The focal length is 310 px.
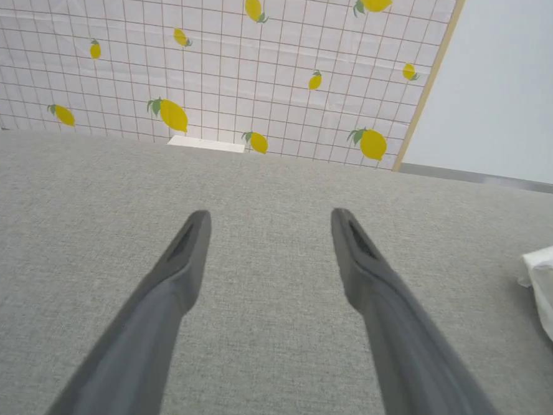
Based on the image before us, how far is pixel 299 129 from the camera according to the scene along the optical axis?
859 mm

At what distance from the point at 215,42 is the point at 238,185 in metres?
0.57

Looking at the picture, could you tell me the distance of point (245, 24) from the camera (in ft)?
2.32

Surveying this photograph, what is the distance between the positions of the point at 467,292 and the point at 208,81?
749 mm

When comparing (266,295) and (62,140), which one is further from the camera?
(62,140)

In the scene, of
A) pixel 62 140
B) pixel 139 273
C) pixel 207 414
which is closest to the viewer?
pixel 207 414

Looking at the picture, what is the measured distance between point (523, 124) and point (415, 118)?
1.500 ft

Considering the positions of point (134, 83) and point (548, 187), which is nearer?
point (134, 83)

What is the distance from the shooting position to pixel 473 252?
0.940 ft

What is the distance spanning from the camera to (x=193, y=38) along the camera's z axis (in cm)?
72.9

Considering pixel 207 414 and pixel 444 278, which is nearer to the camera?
pixel 207 414

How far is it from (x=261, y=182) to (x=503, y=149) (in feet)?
3.51

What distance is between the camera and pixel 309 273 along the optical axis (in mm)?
237

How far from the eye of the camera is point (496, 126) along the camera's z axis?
100.3cm

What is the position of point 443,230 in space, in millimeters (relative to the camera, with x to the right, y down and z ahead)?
(163, 23, 308)

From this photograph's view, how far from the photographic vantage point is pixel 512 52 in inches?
34.29

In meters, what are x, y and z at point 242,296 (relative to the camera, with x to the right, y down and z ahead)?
(-0.023, 0.061, 0.212)

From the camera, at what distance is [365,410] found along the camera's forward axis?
0.17 m

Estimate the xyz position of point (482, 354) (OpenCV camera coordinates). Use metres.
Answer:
(0.133, 0.095, 0.203)

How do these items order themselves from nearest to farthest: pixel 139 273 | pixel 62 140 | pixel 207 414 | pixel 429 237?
1. pixel 207 414
2. pixel 139 273
3. pixel 429 237
4. pixel 62 140

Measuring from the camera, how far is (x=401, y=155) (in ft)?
2.92

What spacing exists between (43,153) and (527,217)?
563 mm

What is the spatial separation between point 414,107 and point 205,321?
81.2cm
